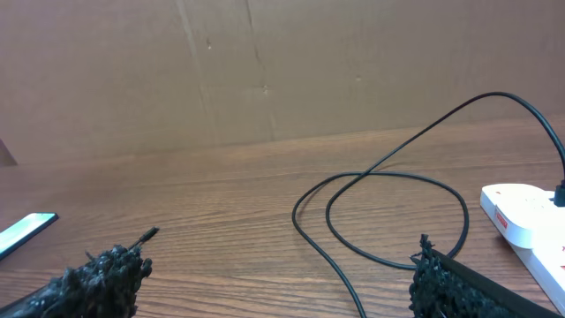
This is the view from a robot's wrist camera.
Q1. Am I, at my fingertips, closer than 200 millimeters to the connector at (560, 190)? True or false?
A1. False

